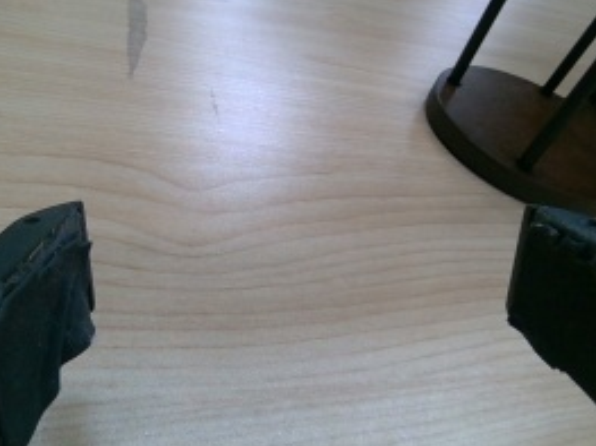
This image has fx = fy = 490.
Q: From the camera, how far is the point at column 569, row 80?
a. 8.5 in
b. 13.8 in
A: b. 13.8 in
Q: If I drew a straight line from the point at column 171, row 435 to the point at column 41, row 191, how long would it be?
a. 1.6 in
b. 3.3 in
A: b. 3.3 in
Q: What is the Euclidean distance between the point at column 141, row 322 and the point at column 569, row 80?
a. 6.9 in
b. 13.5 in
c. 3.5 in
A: b. 13.5 in
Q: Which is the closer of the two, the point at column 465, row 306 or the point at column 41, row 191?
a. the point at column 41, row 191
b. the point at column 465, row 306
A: a. the point at column 41, row 191
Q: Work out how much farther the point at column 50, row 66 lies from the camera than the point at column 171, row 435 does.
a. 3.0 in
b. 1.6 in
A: a. 3.0 in
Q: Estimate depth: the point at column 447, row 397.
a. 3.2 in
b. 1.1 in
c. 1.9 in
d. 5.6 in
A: d. 5.6 in
